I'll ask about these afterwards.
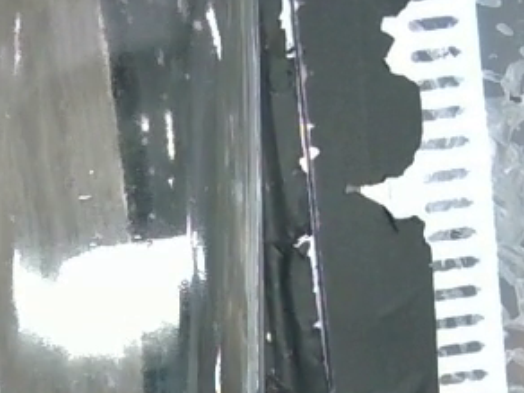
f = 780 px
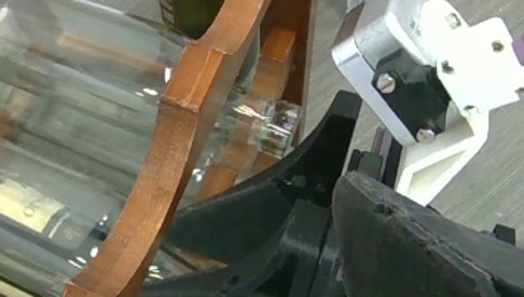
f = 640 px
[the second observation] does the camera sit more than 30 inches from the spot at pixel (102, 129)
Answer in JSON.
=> {"result": false}
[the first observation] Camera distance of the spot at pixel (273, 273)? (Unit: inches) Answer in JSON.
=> {"result_in": 11.6}
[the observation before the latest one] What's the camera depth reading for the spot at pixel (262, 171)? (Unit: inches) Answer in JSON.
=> {"result_in": 11.6}
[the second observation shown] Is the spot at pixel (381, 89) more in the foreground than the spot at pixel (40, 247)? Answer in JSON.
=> {"result": true}
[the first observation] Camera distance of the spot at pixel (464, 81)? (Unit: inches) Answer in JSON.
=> {"result_in": 12.2}
